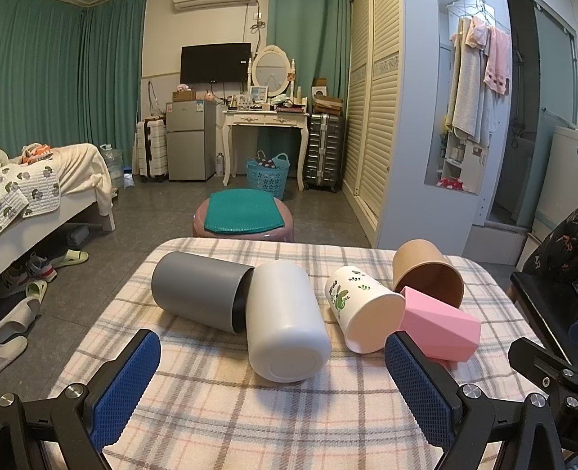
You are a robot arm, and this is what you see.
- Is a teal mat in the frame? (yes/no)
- Yes
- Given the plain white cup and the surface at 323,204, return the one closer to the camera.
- The plain white cup
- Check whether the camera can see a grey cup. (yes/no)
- Yes
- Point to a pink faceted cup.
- 444,329
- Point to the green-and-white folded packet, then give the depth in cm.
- Not found
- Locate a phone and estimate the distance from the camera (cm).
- Phone not found
